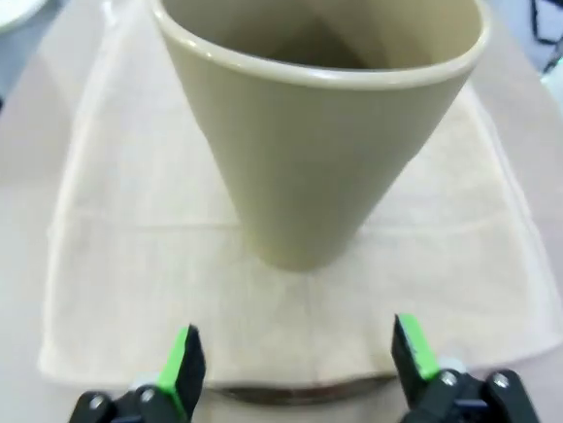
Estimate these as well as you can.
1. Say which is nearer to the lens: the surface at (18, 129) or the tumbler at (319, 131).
the tumbler at (319, 131)
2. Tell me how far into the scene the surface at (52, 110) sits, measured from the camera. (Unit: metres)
approx. 0.273 metres
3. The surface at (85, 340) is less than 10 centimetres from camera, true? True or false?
false
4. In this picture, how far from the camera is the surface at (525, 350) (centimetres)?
approx. 18.3 centimetres
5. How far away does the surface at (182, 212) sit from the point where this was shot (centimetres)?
approx. 21.7 centimetres
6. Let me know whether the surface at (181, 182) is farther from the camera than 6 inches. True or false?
true
